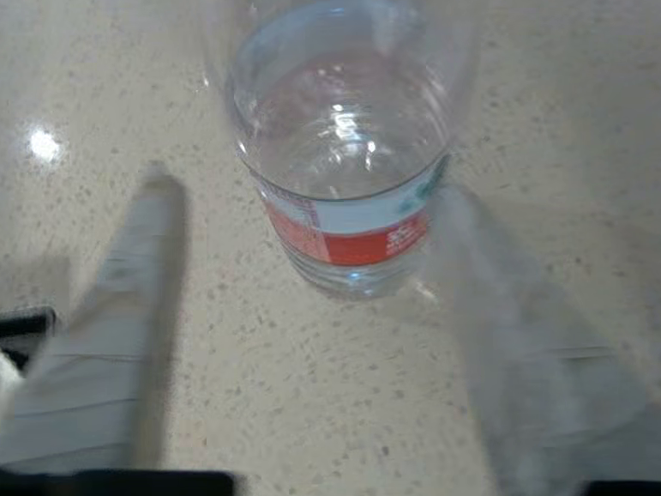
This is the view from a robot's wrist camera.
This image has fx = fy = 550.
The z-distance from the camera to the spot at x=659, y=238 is 0.254 meters.
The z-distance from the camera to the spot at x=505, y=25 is 0.290 meters.
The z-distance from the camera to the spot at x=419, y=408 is 0.234 meters.
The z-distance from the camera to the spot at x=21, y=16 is 0.313 meters.
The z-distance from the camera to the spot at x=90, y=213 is 0.268 meters.
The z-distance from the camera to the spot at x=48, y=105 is 0.291 meters.
